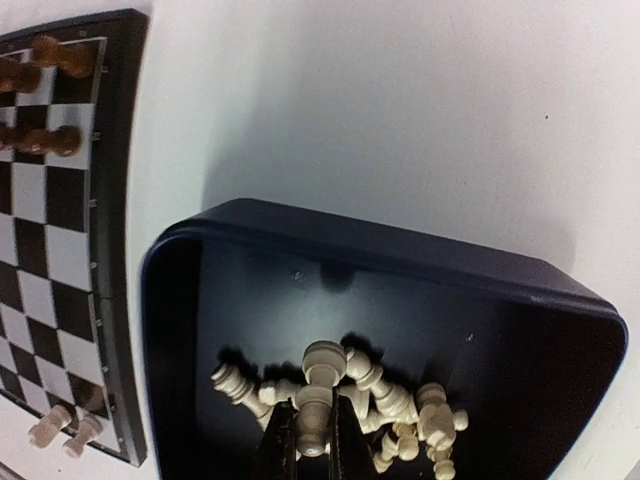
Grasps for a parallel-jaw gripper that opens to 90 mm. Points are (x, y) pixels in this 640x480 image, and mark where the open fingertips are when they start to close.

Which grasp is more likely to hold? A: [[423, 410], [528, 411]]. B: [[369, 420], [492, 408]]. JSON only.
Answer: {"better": "B", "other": "blocked"}

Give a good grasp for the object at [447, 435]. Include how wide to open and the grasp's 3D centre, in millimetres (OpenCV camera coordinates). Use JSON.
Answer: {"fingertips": [[385, 422], [480, 404]], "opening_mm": 48, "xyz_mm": [59, 85, 146]}

